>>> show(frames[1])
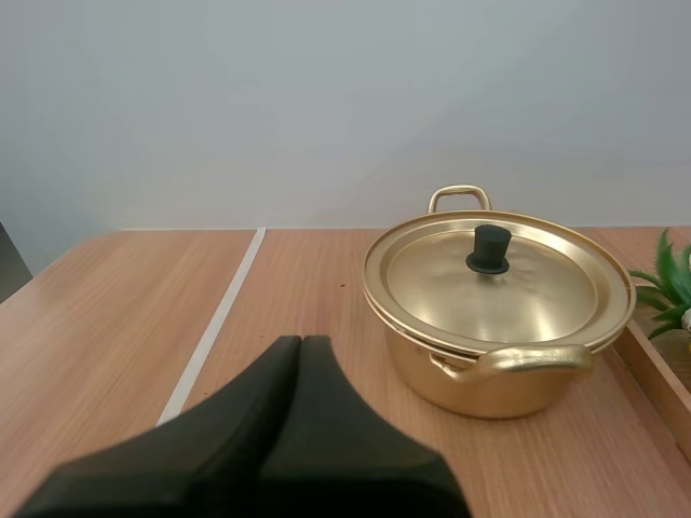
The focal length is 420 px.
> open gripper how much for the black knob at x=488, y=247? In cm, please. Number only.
2.0
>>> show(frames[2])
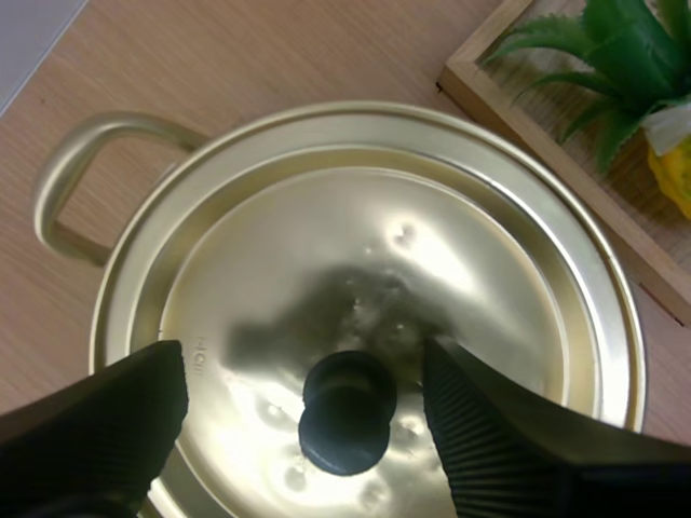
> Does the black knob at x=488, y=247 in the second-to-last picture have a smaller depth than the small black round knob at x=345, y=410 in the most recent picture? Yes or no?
No.
